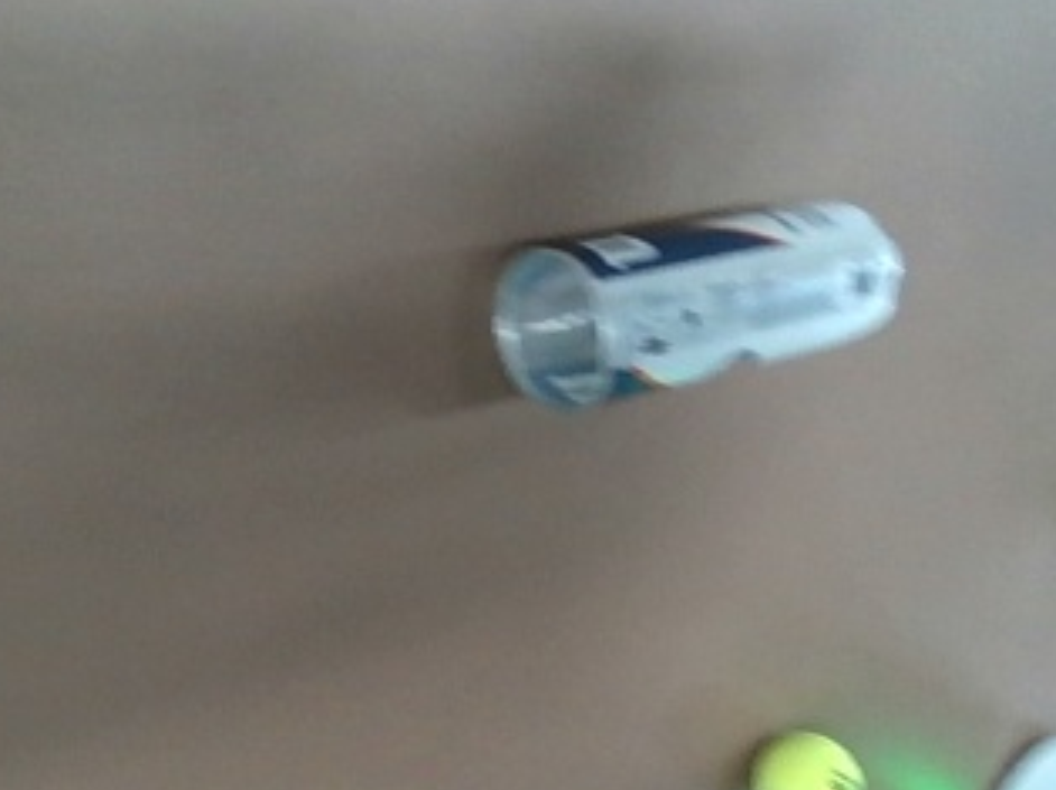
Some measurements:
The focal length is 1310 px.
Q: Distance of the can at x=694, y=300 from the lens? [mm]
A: ~591 mm
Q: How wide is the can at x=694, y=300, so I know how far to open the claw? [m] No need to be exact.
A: ~0.07 m
